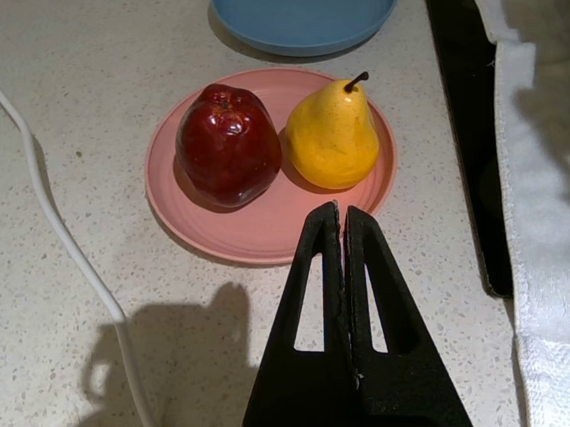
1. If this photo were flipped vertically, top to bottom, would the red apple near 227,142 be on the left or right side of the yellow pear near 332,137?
left
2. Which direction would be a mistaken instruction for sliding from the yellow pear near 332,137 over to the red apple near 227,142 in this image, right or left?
right
